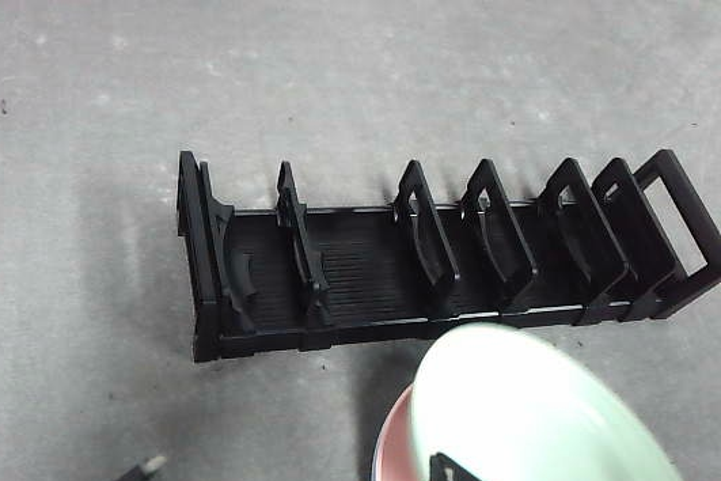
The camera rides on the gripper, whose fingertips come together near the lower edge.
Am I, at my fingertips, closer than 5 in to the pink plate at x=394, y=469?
no
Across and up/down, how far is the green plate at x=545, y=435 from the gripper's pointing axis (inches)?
The in-plane displacement from the gripper axis to the green plate at x=545, y=435 amounts to 6.1 in to the right and 5.1 in down.
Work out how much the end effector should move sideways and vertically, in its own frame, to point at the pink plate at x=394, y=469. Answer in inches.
The alignment correction needed for the pink plate at x=394, y=469 in the tool frame is 2.4 in to the right and 6.0 in down.
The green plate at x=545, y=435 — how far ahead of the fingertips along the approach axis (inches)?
The fingertips would draw even with the green plate at x=545, y=435 after a forward move of 9.3 in.
